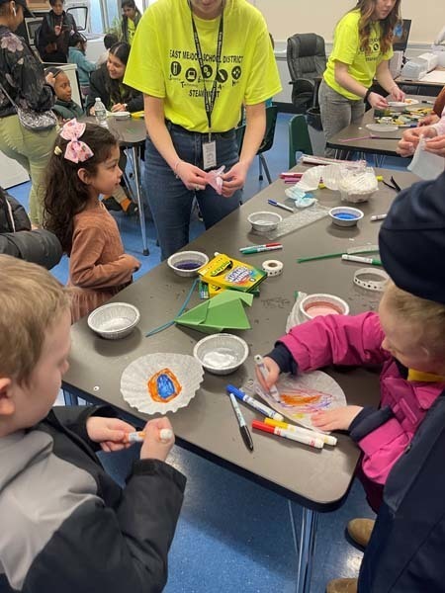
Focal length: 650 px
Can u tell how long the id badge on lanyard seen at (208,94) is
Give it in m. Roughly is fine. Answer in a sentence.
Lengthwise, the id badge on lanyard seen at (208,94) comes in at around 0.5 metres.
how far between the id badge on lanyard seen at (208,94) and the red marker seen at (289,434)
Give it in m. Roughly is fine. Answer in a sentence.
The actual distance between the id badge on lanyard seen at (208,94) and the red marker seen at (289,434) is close to 1.1 metres.
